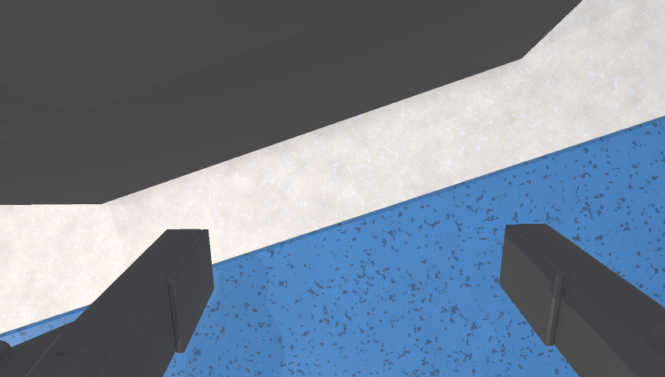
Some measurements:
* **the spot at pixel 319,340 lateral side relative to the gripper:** left
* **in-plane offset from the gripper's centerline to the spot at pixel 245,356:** 6.0 cm left and 13.5 cm down
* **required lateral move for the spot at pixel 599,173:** right
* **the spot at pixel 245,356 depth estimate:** 28.5 cm
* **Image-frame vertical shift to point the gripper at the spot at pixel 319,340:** down
